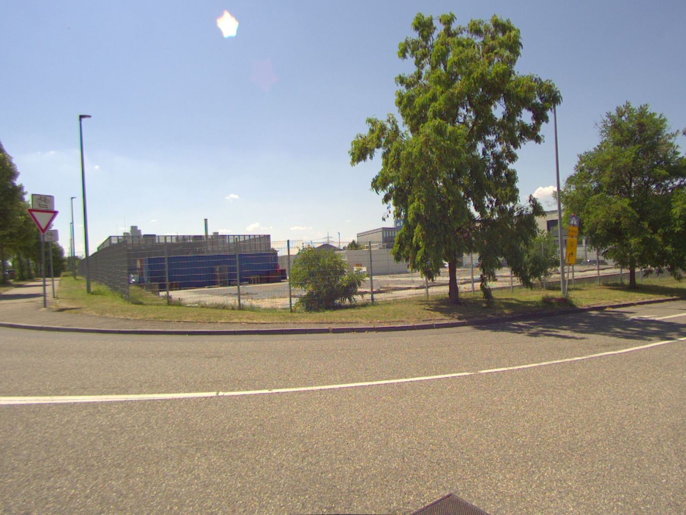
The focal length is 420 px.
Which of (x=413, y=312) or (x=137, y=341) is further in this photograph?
(x=413, y=312)

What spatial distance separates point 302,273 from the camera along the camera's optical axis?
42.9 ft

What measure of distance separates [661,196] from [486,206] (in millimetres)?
10397

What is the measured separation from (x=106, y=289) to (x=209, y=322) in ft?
37.7

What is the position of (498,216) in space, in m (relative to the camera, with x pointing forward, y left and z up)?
(12.10, -4.49, 1.13)

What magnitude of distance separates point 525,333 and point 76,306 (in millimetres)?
16073

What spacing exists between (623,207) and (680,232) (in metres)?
2.50

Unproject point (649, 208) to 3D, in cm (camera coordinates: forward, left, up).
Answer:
(2100, -1540, 235)

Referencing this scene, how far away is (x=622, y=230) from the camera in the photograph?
63.0 feet

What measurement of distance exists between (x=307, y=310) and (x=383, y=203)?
4067 millimetres

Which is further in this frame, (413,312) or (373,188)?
(373,188)

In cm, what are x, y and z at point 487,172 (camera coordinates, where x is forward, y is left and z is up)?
(1404, -482, 272)

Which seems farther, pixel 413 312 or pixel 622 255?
pixel 622 255

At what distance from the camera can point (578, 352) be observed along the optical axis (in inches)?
297

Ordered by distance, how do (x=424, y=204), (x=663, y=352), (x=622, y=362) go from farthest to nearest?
(x=424, y=204), (x=663, y=352), (x=622, y=362)

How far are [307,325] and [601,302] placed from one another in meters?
11.2

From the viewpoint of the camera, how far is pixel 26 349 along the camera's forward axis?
27.9 ft

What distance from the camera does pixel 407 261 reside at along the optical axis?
1489 cm

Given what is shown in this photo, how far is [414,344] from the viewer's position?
8585 mm

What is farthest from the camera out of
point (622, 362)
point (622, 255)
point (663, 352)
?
point (622, 255)

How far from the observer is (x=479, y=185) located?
1189cm

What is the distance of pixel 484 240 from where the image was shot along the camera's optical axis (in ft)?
40.4

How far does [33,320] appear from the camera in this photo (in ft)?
41.3
